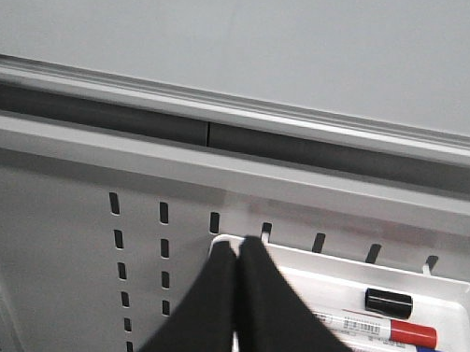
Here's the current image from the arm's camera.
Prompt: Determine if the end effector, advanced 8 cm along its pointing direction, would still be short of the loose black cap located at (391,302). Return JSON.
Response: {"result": true}

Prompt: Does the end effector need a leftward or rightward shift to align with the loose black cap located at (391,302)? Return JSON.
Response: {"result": "right"}

